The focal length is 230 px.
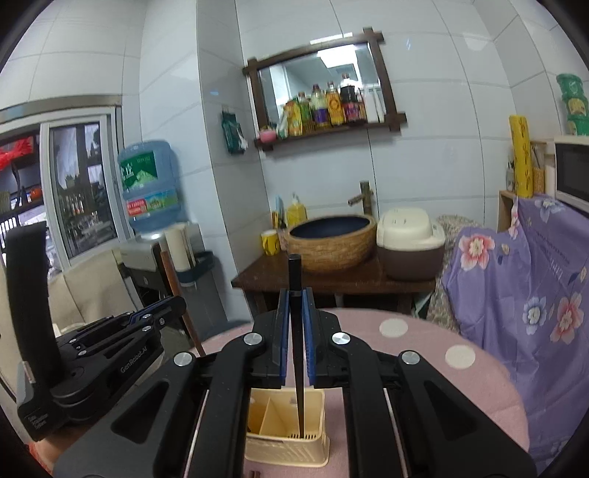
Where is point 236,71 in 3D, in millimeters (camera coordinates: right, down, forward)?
(-321, -914, 967)

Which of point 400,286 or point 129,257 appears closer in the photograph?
point 400,286

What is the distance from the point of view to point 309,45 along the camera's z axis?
0.841m

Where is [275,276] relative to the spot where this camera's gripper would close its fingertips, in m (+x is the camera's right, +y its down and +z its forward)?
(-0.081, 0.121, 0.766)

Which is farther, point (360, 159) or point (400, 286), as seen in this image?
point (360, 159)

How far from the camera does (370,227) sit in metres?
0.799

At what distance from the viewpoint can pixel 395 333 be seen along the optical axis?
0.462 metres

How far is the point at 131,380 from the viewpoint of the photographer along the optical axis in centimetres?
7.5

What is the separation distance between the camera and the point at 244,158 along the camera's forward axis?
3.495ft

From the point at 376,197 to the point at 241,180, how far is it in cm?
66.1

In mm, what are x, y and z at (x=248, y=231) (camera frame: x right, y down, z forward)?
(-225, -31, 1074)

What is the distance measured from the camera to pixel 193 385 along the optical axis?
0.176 ft

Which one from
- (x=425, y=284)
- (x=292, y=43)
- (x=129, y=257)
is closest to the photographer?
(x=425, y=284)

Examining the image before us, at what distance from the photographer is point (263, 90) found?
3.505 feet

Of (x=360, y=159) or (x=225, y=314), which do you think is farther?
(x=225, y=314)

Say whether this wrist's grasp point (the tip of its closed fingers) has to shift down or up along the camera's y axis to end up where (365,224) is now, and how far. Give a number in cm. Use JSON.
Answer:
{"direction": "up", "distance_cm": 9.0}

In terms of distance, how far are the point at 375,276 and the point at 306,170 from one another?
0.661 m

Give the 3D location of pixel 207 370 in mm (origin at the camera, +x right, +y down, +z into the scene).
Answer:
(-30, 45, 63)

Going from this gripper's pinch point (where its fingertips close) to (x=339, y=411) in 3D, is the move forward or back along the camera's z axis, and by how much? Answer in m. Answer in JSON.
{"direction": "forward", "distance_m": 0.176}

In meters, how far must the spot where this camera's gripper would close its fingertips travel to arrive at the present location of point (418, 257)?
0.591

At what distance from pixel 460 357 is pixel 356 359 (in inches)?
18.31

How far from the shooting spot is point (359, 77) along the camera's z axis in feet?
2.891

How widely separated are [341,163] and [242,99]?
25.19 inches

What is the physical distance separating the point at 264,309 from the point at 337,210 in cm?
60.8

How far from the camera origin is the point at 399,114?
0.840 metres

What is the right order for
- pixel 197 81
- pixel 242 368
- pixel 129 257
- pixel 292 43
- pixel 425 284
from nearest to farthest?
pixel 242 368
pixel 425 284
pixel 197 81
pixel 129 257
pixel 292 43

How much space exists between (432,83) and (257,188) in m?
1.075
